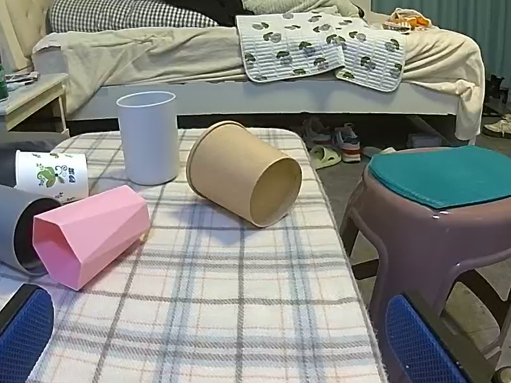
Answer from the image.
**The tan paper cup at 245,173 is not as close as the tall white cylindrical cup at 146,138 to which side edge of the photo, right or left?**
left

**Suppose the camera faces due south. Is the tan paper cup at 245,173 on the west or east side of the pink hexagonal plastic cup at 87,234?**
west

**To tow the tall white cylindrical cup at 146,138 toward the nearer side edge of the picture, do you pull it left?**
yes

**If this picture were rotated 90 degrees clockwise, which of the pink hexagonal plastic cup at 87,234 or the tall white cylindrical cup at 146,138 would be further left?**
the pink hexagonal plastic cup

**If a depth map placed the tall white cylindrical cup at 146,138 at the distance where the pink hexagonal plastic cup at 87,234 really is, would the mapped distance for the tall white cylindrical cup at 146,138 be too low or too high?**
too low

